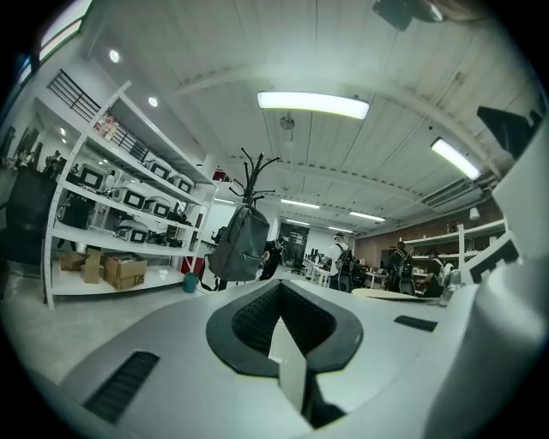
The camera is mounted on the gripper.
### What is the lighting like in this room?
It is lit by bright white ceiling lights, some of which look washed out, and the picture has a slightly greenish tint.

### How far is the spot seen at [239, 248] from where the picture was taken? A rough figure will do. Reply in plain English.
The spot seen at [239, 248] sits about 0.6 m away.

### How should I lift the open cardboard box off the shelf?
Support it from underneath with a hold on both sides, and keep it level so nothing falls out of the open top.

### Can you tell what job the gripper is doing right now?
No clear task is visible, as the gripper doesn't appear to be handling any object and the view mostly shows a workshop-like room.

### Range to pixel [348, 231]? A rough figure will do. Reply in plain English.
Roughly 5.0 m.

